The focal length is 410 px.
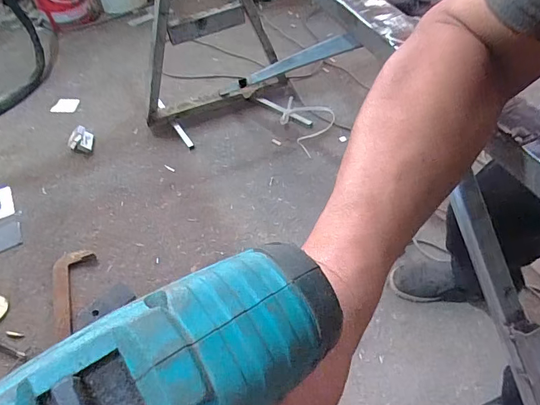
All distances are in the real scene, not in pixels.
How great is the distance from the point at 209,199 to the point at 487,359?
851 mm

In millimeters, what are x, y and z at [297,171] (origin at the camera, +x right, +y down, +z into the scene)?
(90, -102, 1339)

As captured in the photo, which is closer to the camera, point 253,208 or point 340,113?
point 253,208

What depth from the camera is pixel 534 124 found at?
1.114 feet

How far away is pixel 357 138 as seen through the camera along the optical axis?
10.45 inches

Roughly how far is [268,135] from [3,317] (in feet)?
3.144

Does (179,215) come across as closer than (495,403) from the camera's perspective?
No

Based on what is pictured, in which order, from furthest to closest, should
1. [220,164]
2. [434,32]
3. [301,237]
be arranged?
[220,164], [301,237], [434,32]

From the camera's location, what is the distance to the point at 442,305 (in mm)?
1016

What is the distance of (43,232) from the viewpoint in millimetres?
1228

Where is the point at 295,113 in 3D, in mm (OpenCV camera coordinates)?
(94, -325, 1488)

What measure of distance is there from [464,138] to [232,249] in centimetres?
94.5

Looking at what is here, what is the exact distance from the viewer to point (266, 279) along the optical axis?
0.117m

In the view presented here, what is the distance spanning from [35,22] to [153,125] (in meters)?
1.137

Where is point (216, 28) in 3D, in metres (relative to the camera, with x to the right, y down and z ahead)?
(-0.173, -0.557, 1.300)

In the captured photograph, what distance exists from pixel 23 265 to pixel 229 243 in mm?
589

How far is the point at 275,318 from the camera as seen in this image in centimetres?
11.1

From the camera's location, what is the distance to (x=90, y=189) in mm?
1328

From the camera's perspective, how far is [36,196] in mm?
1334

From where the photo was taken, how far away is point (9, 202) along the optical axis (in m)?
1.311

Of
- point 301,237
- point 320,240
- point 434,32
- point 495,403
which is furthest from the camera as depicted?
point 301,237

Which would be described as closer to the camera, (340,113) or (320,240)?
(320,240)

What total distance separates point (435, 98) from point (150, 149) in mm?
1290
